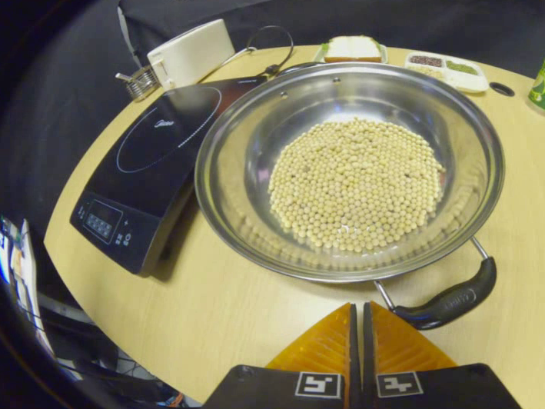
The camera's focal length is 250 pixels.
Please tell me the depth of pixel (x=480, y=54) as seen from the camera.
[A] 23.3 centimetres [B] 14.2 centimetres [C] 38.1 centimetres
[C] 38.1 centimetres

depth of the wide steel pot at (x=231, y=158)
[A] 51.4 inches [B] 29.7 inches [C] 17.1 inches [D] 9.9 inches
[D] 9.9 inches

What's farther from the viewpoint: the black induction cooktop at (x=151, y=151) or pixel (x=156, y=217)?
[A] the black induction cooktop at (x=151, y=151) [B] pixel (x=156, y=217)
[A] the black induction cooktop at (x=151, y=151)

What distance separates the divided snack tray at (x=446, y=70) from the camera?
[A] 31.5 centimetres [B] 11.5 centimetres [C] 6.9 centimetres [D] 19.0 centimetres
[A] 31.5 centimetres

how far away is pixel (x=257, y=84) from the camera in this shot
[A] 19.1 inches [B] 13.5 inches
[B] 13.5 inches

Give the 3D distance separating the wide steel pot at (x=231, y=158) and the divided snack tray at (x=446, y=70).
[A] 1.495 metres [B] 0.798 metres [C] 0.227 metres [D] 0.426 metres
[D] 0.426 metres

